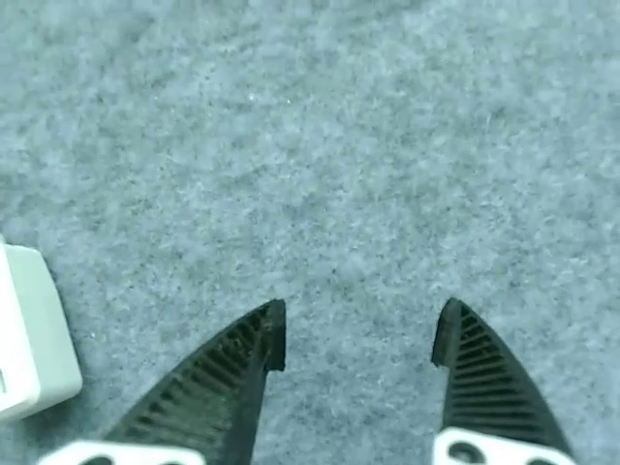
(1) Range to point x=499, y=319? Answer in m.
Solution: 0.132 m.
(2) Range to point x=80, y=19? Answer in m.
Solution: 0.149 m.
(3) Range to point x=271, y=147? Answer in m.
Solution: 0.141 m.
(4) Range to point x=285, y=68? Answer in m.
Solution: 0.143 m.
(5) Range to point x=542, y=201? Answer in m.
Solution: 0.134 m.
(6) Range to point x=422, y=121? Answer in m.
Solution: 0.139 m.
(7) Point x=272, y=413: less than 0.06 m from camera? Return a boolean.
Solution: False
